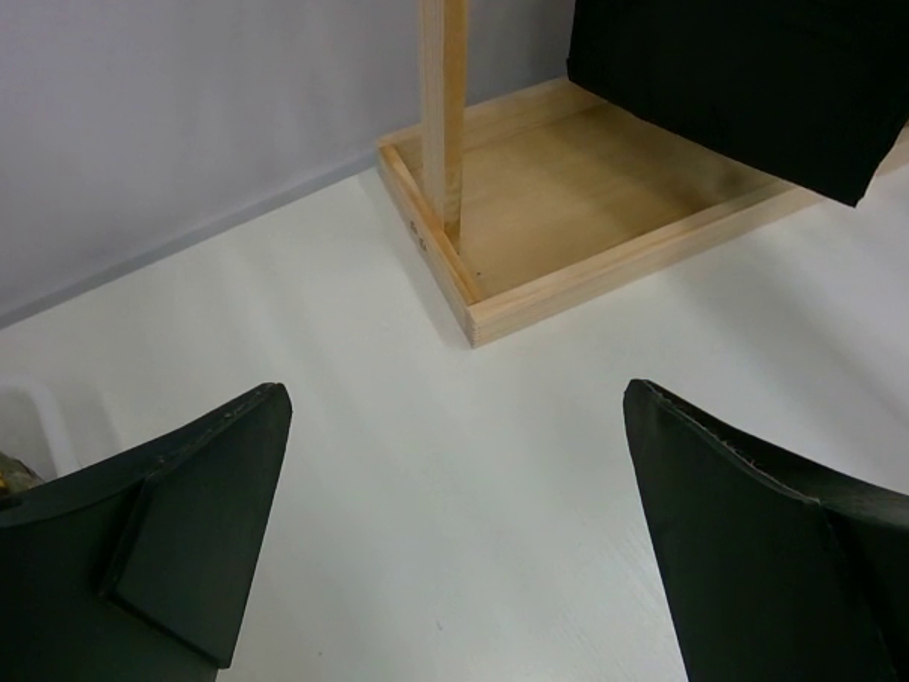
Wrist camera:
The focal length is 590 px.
**Distance from the end of the fingers to the white basket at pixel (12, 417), please. (in cm)**
39.9

**Along the approach axis only, how far from the fingertips to the black cloth at pixel (798, 83)? (in cm)**
33.7

**Is the target, the black cloth at pixel (798, 83), left or right of where the fingers are?**
right

